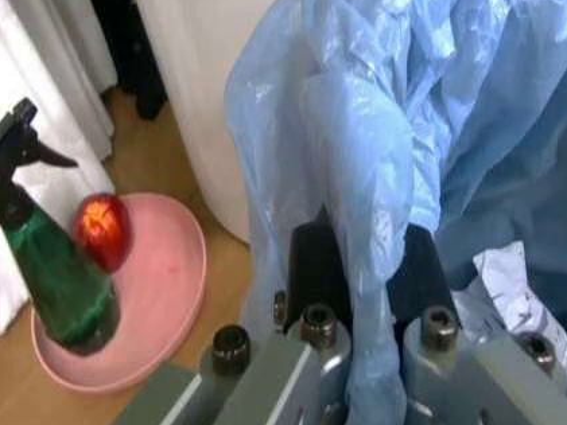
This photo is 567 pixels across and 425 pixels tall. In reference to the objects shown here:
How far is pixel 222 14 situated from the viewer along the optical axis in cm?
37.1

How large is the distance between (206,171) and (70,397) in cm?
25.0

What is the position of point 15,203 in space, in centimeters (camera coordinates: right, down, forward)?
(-24.9, -0.6, 42.8)

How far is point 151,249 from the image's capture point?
598mm

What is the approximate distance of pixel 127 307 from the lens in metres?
0.563

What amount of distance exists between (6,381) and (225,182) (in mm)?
316

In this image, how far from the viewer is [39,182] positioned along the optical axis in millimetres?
530

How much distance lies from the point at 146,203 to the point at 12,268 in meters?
0.164

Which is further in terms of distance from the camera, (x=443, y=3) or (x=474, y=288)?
(x=474, y=288)

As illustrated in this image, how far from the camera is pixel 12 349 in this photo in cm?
56.3

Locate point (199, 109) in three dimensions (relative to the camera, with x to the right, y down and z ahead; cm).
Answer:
(-8.6, -8.1, 46.7)

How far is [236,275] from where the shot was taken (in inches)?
22.60

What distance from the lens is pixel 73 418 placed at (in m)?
0.508

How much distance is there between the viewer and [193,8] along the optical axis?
15.06 inches

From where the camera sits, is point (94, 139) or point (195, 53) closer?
point (195, 53)

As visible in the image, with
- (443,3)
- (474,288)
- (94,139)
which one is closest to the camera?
(443,3)

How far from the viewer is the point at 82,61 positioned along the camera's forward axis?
704 mm

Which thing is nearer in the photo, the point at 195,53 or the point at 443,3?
the point at 443,3

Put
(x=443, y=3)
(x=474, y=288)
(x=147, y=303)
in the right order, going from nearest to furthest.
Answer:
1. (x=443, y=3)
2. (x=474, y=288)
3. (x=147, y=303)

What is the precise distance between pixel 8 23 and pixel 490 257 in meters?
0.474

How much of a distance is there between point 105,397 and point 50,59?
12.56 inches

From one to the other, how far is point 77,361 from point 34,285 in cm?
9.6

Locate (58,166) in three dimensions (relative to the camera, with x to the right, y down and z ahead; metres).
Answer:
(-0.220, -0.034, 0.448)
